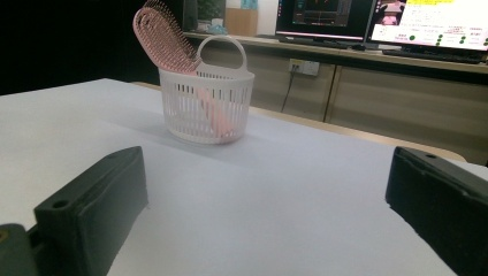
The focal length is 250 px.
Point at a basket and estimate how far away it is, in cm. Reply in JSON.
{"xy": [207, 94], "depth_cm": 31.5}
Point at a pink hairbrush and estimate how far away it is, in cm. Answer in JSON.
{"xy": [169, 51], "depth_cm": 36.8}
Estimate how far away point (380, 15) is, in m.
1.485
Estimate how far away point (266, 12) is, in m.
2.985
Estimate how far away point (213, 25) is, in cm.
199.1
